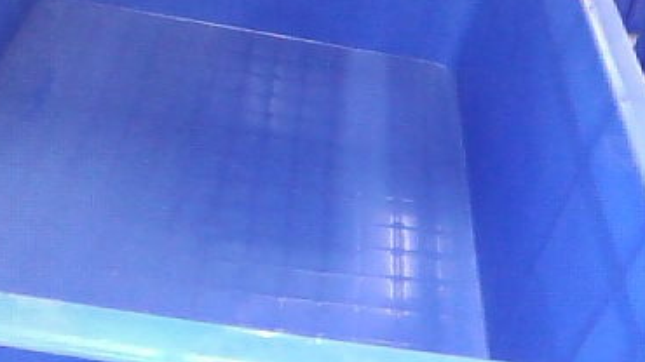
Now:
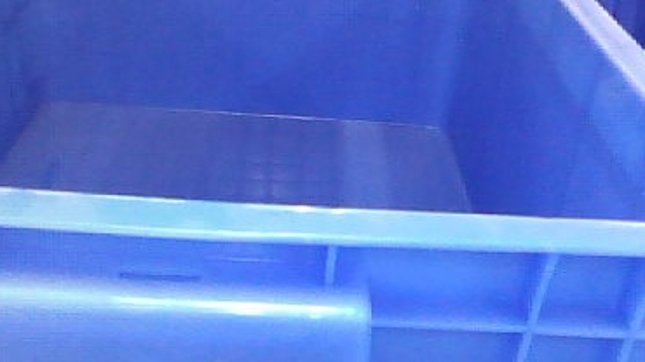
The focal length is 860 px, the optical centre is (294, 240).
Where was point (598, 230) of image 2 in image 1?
out of view
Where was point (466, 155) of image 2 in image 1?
[469, 112]
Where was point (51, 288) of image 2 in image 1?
out of view
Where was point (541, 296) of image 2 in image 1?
out of view
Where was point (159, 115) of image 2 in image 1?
[160, 24]
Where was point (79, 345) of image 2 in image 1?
out of view
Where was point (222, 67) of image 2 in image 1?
out of view
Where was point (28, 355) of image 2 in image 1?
out of view
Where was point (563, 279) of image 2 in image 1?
out of view
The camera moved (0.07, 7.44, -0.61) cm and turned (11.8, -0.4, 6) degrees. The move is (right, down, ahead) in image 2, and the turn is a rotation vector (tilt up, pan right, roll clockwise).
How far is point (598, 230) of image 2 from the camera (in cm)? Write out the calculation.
Same point in image 1: out of view, so can't triangulate
Depth by eye ≈ 20.9 cm
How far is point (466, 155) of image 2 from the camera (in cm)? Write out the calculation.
Same point in image 1: (469, 112)
Lens distortion: small
With the camera's turn undone = (469, 112) rotated by (-11.8, 0.4, -6) degrees = (468, 272)
Parallax in y = 272 − 155 = 117 px
Pixels from centre = 272 − 240 = 32 px
Depth = (focal length × move down − pixels from centre × move ahead) / parallax = (860 × 7.44 − 32 × (-0.61)) / 117 = (6398.4 − (-19.52)) / 117 = 6417.92 / 117 = 54.9 cm
